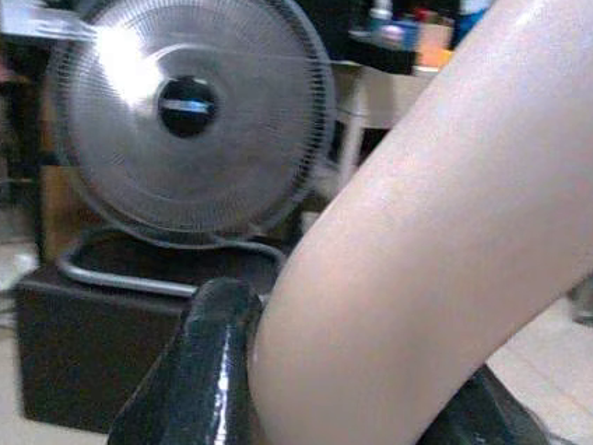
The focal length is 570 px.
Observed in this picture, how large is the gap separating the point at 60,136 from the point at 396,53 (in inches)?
24.57

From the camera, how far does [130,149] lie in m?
0.857

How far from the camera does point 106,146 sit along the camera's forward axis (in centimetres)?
85.6

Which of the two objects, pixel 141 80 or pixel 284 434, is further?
pixel 141 80

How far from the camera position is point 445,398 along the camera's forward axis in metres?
0.062

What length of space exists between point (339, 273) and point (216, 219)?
33.59 inches

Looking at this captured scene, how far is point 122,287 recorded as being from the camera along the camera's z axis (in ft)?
2.967

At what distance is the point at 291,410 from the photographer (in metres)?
0.063

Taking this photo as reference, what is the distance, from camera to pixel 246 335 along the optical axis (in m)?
0.071

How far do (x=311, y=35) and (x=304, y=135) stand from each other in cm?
15.1

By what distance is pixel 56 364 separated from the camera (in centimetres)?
93.8

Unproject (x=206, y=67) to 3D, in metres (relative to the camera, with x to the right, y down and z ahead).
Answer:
(-0.138, -0.234, 0.865)

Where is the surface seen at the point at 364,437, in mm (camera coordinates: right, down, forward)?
(7, 24, 62)

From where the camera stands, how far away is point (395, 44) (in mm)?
1161

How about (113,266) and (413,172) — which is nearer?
(413,172)

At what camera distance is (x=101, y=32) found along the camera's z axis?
854 millimetres

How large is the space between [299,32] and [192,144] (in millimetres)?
240

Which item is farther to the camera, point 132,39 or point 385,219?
point 132,39

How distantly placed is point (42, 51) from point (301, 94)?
0.423 m

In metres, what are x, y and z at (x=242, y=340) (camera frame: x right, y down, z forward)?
(-0.007, 0.015, 0.069)
